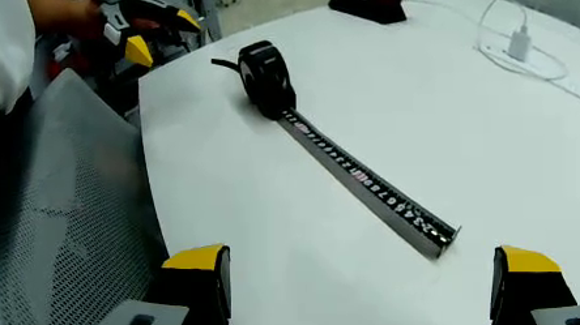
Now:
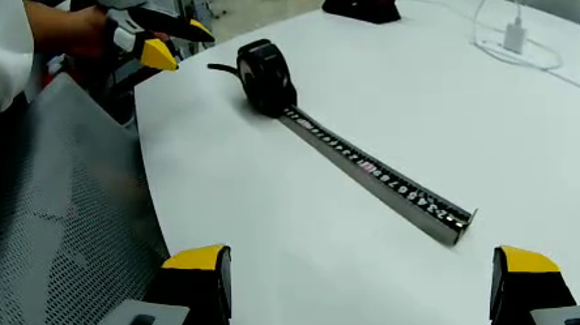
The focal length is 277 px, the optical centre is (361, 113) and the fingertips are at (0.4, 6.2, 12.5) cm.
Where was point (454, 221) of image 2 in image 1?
[438, 236]
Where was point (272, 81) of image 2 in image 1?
[271, 84]
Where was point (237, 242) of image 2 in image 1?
[234, 243]
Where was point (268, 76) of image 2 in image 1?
[267, 79]
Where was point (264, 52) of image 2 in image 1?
[264, 55]
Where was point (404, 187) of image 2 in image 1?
[393, 198]
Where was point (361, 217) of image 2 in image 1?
[350, 225]
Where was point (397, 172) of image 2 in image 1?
[388, 183]
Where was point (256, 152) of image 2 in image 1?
[253, 153]
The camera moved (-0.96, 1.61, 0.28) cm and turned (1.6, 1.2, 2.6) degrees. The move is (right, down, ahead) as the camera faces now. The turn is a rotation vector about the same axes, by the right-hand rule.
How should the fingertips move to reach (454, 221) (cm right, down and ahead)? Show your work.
Same point in image 1: (438, 236)
Lens distortion: too large to triangulate
Estimated depth ≈ 18.8 cm
Right of the camera ≈ 6.9 cm
Down from the camera ≈ 8.1 cm
Offset = (right, down, depth) - fingertips = (6.9, 8.1, 18.8) - (0.4, 6.2, 12.5) = (6.5, 1.9, 6.3) cm
Between the fingers? no
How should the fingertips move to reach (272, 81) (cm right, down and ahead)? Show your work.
Same point in image 1: (271, 84)
Lens distortion: small
Corrected for the turn = (271, 84) rotated by (-1.6, -1.2, -2.6) degrees = (264, 96)
Shift in y = 96 - 81 = 15 px
Pixels from centre = 96 - 113 = -17 px
Depth = (focal length * move down - pixels from centre * move ahead) / shift = (277 * 1.61 - (-17) * 0.28) / 15 = (445.97 - (-4.76)) / 15 = 450.73 / 15 = 30.0 cm
Right of the camera ≈ -10.1 cm
Down from the camera ≈ -3.6 cm
Offset = (right, down, depth) - fingertips = (-10.1, -3.6, 30.0) - (0.4, 6.2, 12.5) = (-10.5, -9.8, 17.5) cm
Between the fingers? no
